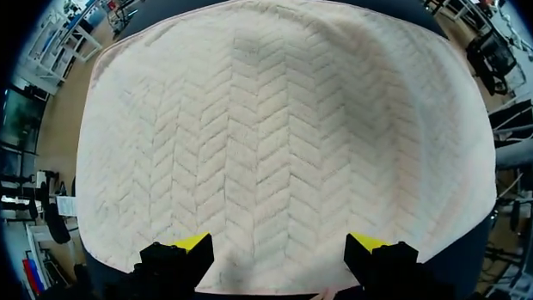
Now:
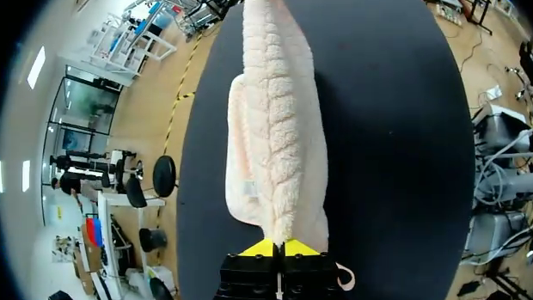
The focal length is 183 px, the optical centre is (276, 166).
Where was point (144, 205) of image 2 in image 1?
[68, 238]
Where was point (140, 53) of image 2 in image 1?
[69, 54]
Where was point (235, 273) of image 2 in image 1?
on the gripper
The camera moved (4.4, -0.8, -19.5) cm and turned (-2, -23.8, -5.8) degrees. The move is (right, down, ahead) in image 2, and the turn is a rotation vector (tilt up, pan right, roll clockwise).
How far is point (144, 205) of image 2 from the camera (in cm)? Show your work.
In image 1: (68, 238)
Lens distortion: too large to triangulate
Depth by eye ≈ 99.6 cm
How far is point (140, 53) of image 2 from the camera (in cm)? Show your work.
In image 1: (69, 54)
Lens distortion: too large to triangulate
Depth by eye ≈ 244.6 cm
